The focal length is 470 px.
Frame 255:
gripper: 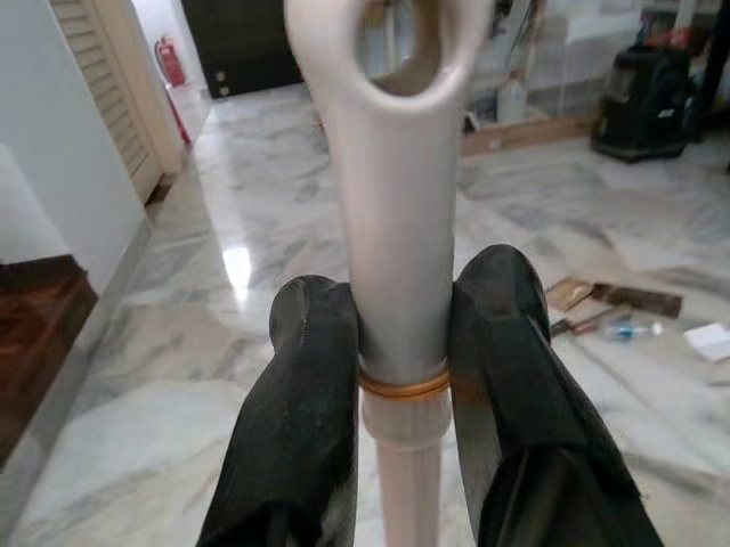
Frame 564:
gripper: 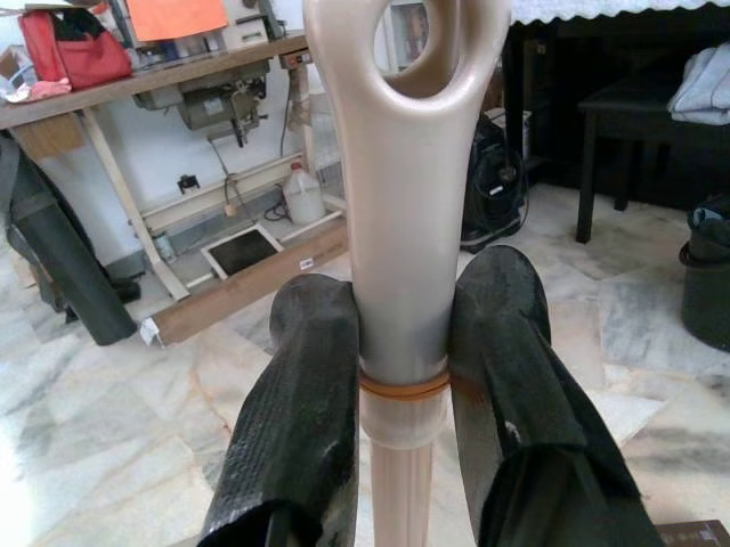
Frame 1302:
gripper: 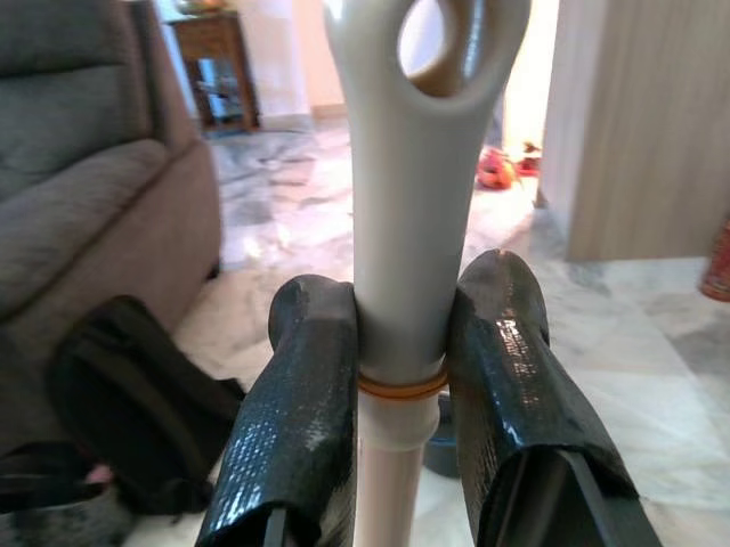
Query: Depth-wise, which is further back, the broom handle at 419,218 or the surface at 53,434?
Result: The surface at 53,434 is the more distant one.
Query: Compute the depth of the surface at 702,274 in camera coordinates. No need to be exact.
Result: That's 53 inches.
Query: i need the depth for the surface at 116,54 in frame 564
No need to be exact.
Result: Approximately 49 inches.
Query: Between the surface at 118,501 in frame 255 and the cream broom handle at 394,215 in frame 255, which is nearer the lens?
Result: The cream broom handle at 394,215 in frame 255 is in front.
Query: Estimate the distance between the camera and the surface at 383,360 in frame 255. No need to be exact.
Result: The surface at 383,360 in frame 255 sits about 4 inches away.
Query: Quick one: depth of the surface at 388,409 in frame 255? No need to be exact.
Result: Estimated at 4 inches.
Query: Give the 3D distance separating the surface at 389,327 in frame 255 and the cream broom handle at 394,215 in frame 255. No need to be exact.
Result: Looks like 1 inch.
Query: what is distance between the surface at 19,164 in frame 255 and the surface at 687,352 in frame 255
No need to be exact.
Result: Looks like 67 inches.
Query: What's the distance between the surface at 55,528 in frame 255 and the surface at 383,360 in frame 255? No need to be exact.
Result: I get 46 inches.
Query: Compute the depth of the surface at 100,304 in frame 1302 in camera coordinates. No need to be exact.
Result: 35 inches or so.
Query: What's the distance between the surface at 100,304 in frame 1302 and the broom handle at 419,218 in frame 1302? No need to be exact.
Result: About 38 inches, straight-line.
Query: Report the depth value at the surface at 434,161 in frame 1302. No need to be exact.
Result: Maybe 3 inches.
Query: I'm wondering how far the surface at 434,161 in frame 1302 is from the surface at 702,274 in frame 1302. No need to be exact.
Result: ~63 inches
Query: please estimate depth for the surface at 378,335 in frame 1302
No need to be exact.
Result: The depth is 4 inches.
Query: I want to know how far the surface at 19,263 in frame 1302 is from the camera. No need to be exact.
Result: The depth is 31 inches.
